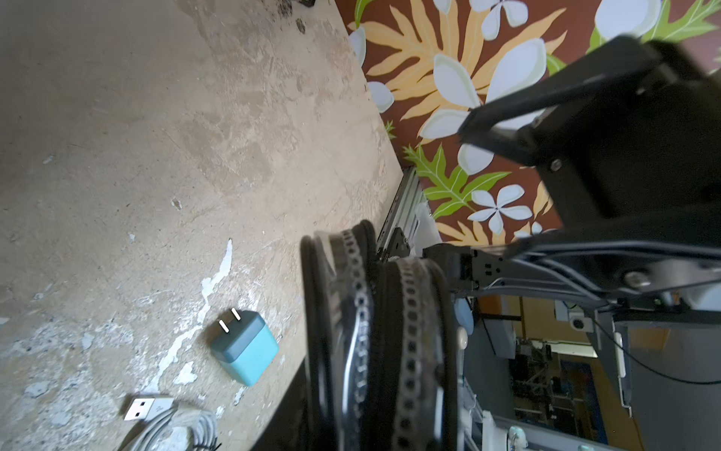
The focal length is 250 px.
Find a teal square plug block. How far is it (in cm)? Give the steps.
Pixel: (244, 348)
Endpoints: (220, 320), (267, 367)
Size in pixels = √((267 - 220)² + (367 - 320)²) = 66 px
Physical size ≈ 5.8 cm
Depth = focal length · physical size / size in pixels = 250 · 5.8 / 66 = 22.0 cm
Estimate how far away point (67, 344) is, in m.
0.153
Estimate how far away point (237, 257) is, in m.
0.248
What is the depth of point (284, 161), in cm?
31.0
